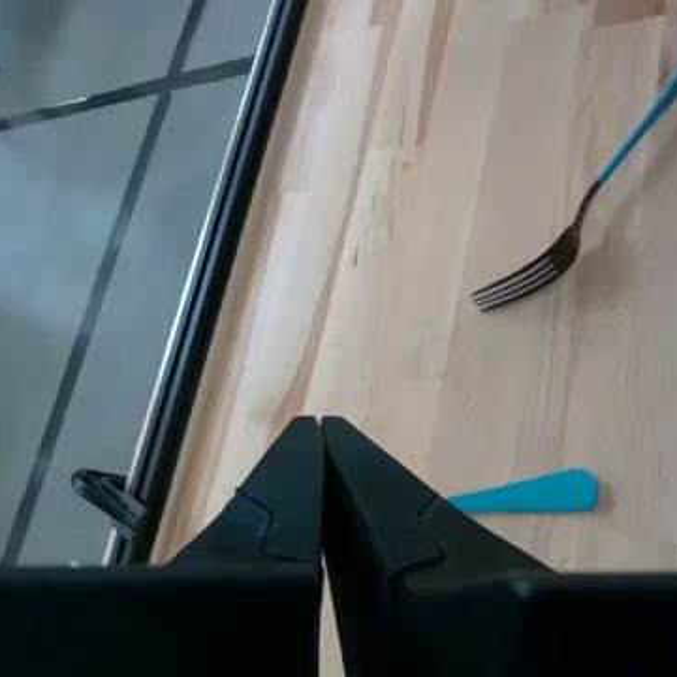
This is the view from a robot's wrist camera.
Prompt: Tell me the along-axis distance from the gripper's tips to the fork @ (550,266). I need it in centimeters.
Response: Approx. 23.4 cm

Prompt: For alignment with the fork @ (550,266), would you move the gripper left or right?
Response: Right

